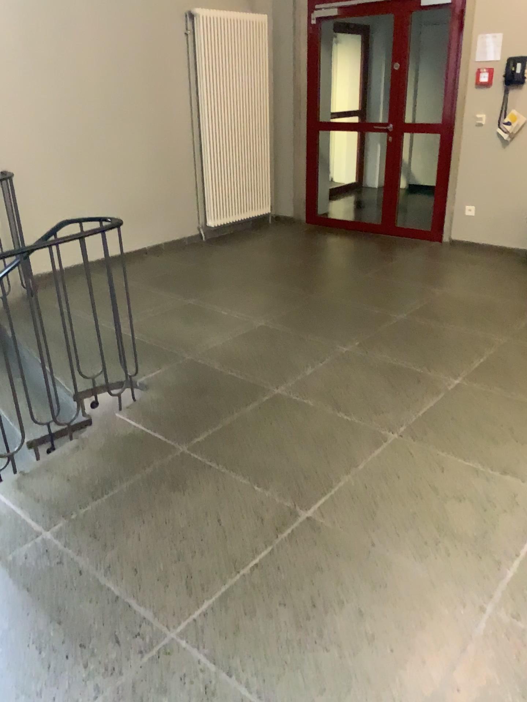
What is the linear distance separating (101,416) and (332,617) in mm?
1532

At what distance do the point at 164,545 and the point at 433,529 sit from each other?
3.15ft

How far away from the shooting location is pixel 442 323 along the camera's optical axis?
387 centimetres

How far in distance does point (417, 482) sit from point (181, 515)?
0.94 metres

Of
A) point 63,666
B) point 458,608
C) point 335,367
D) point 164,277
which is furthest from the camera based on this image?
point 164,277

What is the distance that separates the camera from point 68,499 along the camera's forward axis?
231 centimetres

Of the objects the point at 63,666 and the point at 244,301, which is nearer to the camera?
the point at 63,666

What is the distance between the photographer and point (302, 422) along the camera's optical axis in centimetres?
279

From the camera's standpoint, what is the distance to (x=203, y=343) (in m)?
3.66

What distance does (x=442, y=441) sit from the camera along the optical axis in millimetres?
2611

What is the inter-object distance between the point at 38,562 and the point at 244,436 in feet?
3.36

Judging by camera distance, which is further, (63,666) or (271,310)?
(271,310)

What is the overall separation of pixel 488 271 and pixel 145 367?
313 centimetres

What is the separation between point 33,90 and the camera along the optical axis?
452cm

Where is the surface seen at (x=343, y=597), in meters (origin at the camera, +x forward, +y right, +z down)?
(1.83, 0.25, 0.80)

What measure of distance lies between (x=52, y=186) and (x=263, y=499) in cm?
359

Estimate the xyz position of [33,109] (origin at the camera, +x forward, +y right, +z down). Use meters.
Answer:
(4.54, -1.78, -1.82)

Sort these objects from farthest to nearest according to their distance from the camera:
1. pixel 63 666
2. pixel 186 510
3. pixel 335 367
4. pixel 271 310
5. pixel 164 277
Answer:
pixel 164 277 > pixel 271 310 > pixel 335 367 > pixel 186 510 > pixel 63 666

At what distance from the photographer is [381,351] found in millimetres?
3482

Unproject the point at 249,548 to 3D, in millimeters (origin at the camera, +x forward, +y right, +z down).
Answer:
(2037, -44, 715)

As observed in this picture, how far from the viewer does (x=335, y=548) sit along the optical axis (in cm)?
203

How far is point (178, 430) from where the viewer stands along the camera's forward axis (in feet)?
9.01

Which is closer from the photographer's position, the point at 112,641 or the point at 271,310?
the point at 112,641
